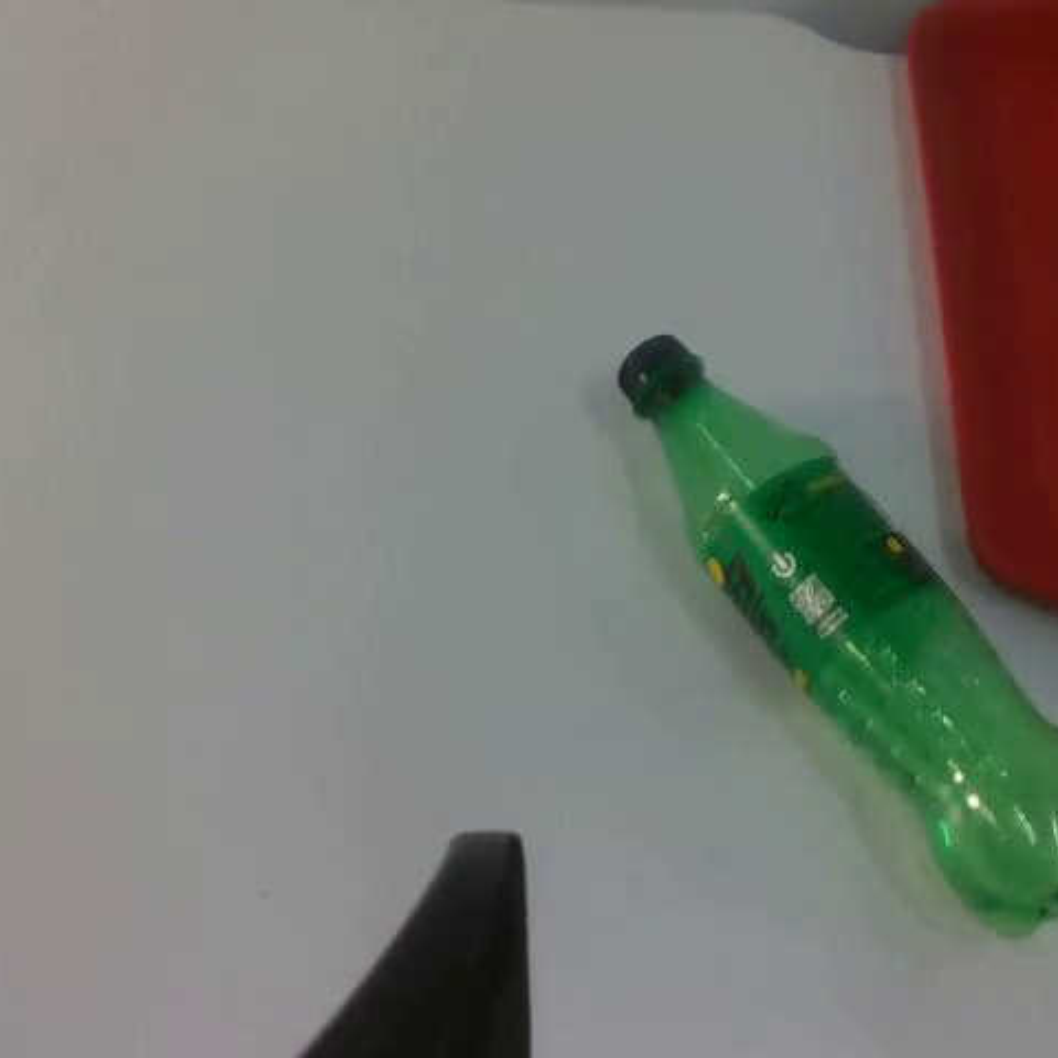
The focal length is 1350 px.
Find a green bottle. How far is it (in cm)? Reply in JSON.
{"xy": [1028, 814], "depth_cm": 40.3}
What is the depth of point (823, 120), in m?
0.632
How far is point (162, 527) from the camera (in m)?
0.477
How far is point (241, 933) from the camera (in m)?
0.403
